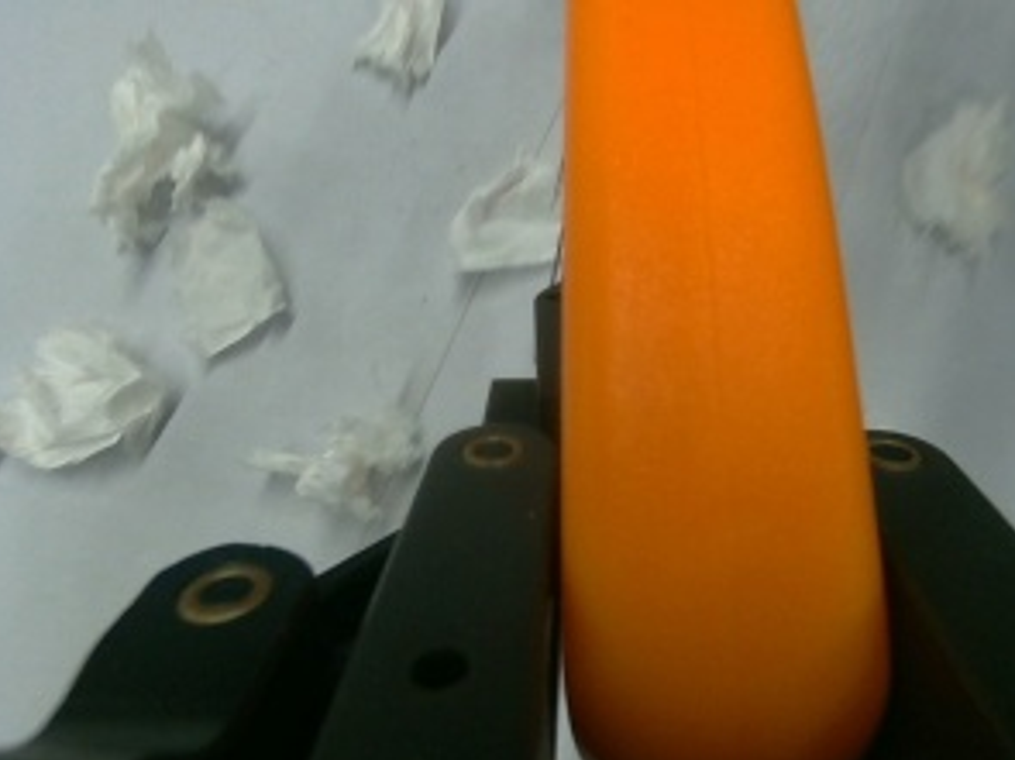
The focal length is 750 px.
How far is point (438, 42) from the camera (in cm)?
23.2
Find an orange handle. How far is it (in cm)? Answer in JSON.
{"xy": [724, 565], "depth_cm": 6.6}
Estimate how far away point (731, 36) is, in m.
0.085
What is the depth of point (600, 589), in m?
0.067
